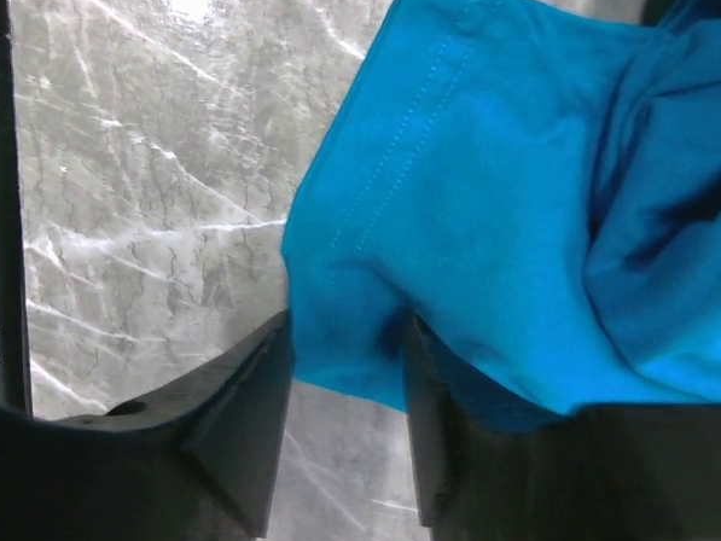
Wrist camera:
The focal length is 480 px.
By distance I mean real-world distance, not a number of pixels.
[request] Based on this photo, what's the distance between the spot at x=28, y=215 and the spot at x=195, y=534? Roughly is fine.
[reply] Approximately 11 centimeters.
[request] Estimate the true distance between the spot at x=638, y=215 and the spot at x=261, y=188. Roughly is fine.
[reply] Best guess: 10 centimeters.
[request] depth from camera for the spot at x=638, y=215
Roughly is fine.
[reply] Roughly 12 centimeters from the viewpoint.
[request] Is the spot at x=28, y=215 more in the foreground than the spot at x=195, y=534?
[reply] No.
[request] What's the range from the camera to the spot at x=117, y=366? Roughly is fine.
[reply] The spot at x=117, y=366 sits about 15 centimeters away.
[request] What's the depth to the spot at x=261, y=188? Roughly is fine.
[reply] It's about 14 centimeters away.
